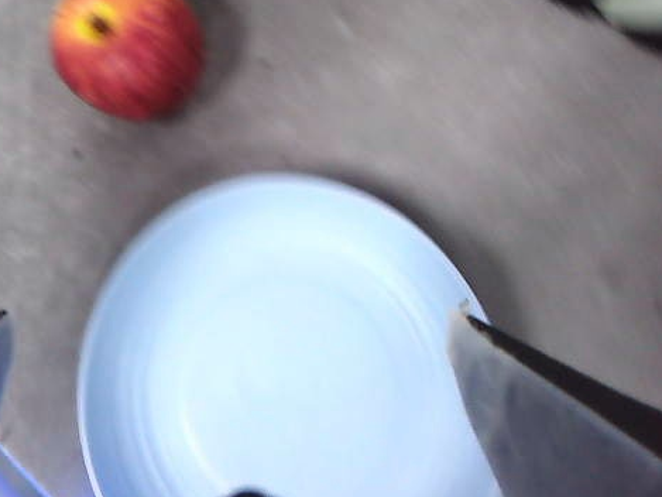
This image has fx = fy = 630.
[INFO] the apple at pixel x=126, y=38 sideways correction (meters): left: 0.052
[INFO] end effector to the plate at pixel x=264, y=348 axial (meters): 0.155
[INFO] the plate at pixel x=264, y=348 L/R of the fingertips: right
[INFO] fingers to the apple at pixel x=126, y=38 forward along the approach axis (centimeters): 18.6
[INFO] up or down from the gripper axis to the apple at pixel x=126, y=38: up
